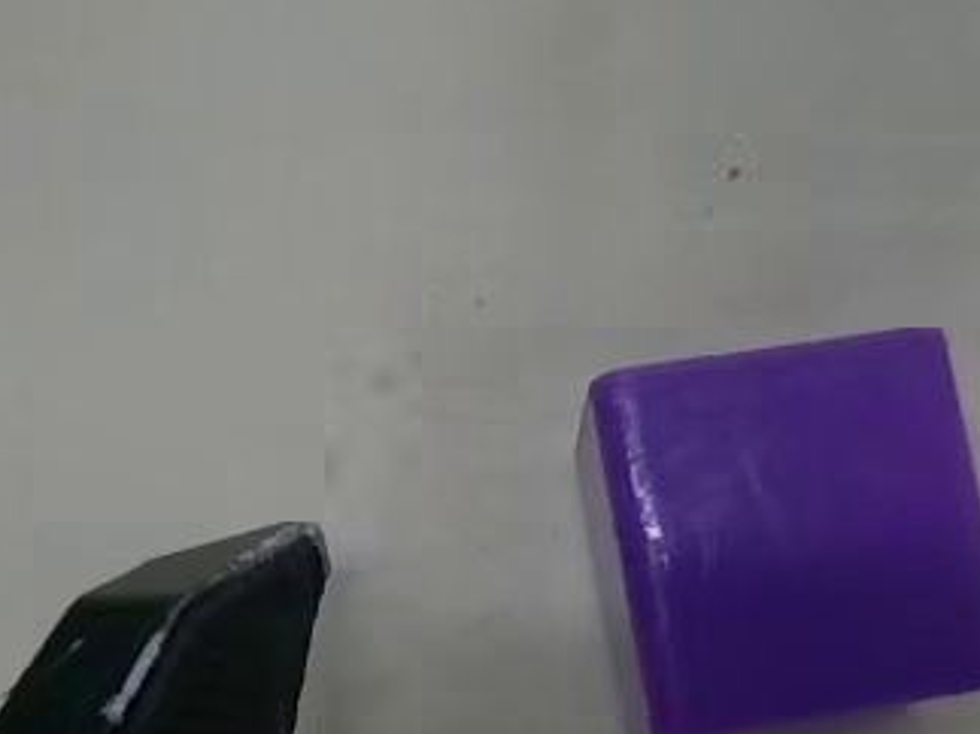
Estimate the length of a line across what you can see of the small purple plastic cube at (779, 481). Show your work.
Actual size ≈ 2.9 cm
Opposite edges: (753, 349), (828, 724)
Apparent size = √((828 − 753)² + (724 − 349)²) = 382 px
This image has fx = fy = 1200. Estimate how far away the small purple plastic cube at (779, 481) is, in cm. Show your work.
Depth = focal length × actual size ÷ apparent size = 1200 × 2.9 ÷ 382 = 9.1 cm
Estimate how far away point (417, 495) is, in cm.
11.0
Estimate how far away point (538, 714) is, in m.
0.106
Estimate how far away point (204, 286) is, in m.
0.113
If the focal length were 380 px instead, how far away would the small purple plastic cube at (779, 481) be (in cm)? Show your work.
Depth = focal length × actual size ÷ apparent size = 380 × 2.9 ÷ 382 = 2.9 cm
